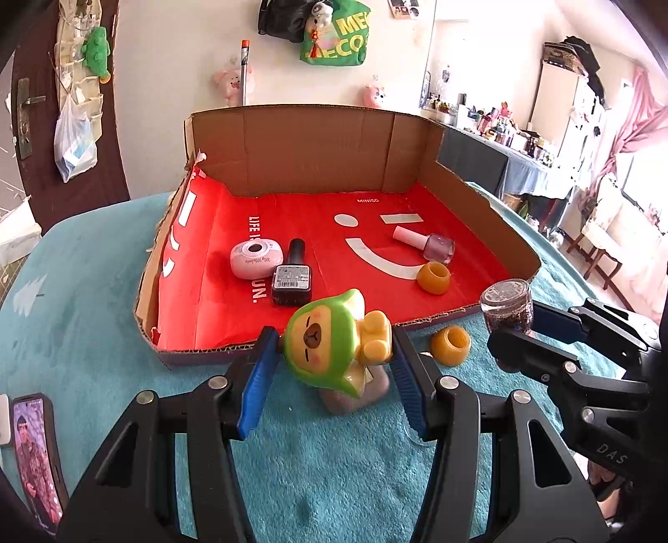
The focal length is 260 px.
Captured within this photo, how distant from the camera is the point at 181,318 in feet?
0.584

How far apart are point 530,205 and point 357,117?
223.0 centimetres

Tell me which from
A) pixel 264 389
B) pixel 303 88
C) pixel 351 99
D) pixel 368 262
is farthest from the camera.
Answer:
pixel 351 99

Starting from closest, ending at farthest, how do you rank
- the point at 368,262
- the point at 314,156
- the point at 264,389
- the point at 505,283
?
the point at 264,389
the point at 505,283
the point at 368,262
the point at 314,156

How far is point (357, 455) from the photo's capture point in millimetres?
137

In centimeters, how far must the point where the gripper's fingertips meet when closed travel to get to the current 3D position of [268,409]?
8.1

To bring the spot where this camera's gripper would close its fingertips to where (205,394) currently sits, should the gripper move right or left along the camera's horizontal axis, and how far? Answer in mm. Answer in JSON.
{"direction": "left", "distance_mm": 40}

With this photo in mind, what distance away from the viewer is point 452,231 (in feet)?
1.096

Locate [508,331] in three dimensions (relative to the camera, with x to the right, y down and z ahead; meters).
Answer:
(0.090, 0.033, 0.106)

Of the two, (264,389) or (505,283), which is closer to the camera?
(264,389)

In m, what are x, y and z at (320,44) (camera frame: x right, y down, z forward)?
(-0.052, -1.003, 0.843)

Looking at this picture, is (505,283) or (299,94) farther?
(299,94)

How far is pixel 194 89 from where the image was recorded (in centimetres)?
90.9

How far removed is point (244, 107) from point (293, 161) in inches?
4.17

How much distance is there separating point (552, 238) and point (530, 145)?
33.70 inches

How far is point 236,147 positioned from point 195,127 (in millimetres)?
65

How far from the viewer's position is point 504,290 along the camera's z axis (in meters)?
0.118

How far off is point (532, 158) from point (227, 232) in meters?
2.043

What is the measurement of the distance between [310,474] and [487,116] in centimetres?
202.6

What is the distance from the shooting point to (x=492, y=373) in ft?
0.618

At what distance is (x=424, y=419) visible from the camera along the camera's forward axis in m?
0.065

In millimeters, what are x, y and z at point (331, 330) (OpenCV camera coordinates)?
(0, 24, 97)

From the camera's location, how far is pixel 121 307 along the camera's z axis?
0.193 m

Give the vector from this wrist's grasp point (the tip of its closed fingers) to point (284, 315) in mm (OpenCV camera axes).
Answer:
(-40, 7, 85)

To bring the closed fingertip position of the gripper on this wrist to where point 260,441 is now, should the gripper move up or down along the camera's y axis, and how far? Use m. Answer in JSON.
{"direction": "down", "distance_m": 0.080}

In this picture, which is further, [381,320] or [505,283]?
[505,283]

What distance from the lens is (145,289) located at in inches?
5.58
